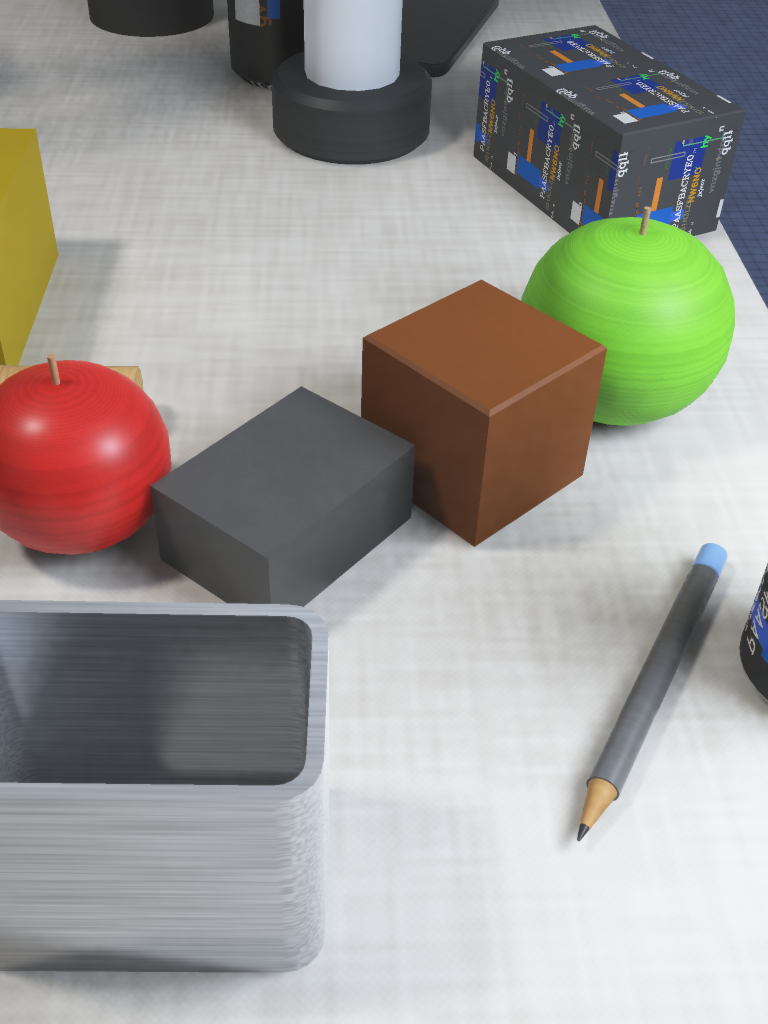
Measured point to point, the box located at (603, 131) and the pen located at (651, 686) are 29.2 centimeters apart.
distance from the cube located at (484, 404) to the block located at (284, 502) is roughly 7.1 centimeters
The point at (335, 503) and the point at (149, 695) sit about 9.9 centimeters from each other.
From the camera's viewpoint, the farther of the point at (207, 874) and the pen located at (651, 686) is the pen located at (651, 686).
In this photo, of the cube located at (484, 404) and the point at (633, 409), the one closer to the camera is the cube located at (484, 404).
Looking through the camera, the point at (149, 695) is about 29.1 centimeters away.
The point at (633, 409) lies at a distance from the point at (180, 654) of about 21.4 centimeters.
